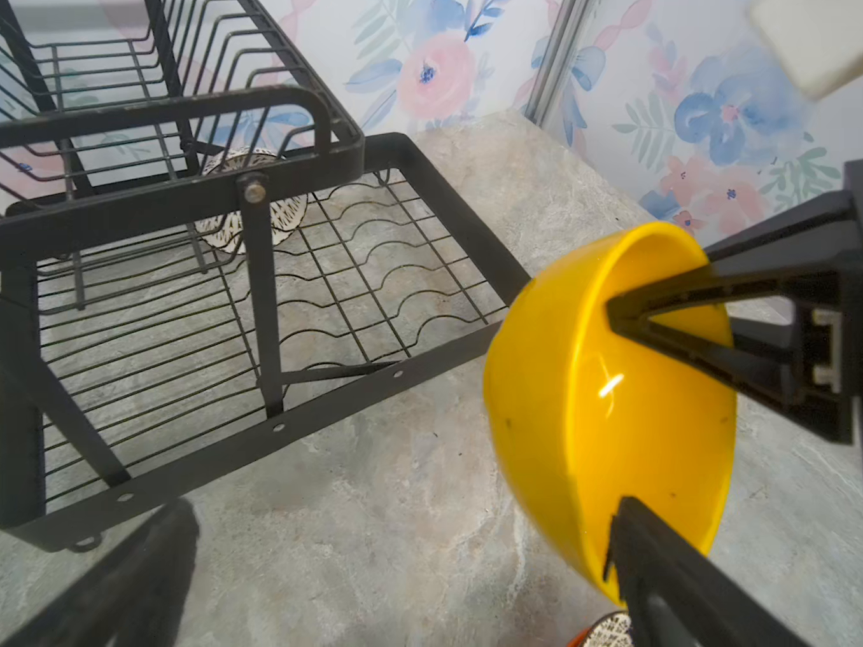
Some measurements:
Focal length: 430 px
Operator: If the yellow bowl near (611, 422) were picked up and set down at the black dish rack near (195, 333), which way would it have moved across the image: left or right?
Robot: left
Operator: Answer farther or closer: relative to the camera, which way must the black dish rack near (195, 333) move to reach the yellow bowl near (611, 422)?
Robot: closer
